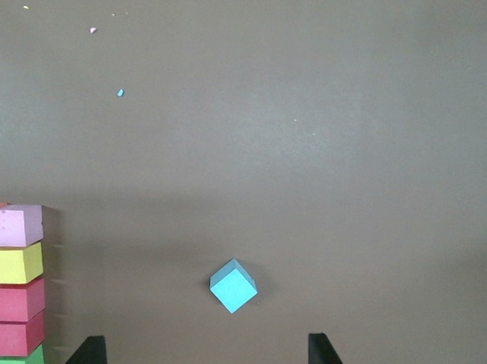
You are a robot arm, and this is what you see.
### How far do the fingertips need to slide left or right to match up with the light blue block located at column 231, row 283?
right 1.7 centimeters

### How far ahead, along the approach direction, is the light blue block located at column 231, row 283 from the gripper fingers?
approximately 40.9 centimeters

